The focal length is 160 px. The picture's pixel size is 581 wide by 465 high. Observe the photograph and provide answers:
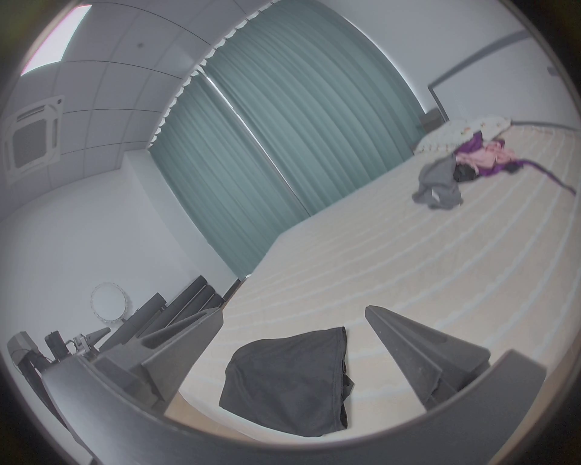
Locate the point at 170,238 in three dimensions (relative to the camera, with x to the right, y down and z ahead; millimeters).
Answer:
(-1762, 82, 1957)

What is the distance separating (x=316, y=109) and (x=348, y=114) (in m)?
0.314

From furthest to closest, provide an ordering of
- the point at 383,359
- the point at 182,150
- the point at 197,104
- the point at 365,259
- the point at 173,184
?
the point at 173,184, the point at 182,150, the point at 197,104, the point at 365,259, the point at 383,359

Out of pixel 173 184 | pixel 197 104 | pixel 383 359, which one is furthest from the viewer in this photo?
pixel 173 184

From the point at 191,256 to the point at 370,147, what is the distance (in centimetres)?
264.1

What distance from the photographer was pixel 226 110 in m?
1.480

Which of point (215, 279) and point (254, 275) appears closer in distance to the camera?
point (254, 275)

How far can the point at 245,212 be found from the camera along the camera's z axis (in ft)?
6.612

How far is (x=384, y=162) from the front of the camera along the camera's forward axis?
4.491 feet

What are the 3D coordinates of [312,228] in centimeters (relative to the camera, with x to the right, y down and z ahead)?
(16.2, -3.6, 113.8)

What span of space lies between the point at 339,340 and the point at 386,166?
167.9cm

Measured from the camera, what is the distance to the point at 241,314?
0.633 m

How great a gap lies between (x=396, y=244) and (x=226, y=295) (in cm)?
242.3

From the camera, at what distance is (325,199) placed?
5.524 feet

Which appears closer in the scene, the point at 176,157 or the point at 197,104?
the point at 197,104

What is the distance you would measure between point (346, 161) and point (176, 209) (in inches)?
97.13

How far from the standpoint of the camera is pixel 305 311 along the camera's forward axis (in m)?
0.430

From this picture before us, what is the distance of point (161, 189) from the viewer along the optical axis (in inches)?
78.80

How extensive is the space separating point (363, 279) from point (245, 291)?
682 millimetres

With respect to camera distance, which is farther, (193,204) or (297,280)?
(193,204)

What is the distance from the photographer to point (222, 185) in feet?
6.286

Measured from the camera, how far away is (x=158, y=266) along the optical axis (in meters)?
1.859

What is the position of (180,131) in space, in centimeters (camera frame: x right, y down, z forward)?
(-156.8, -144.8, 170.7)
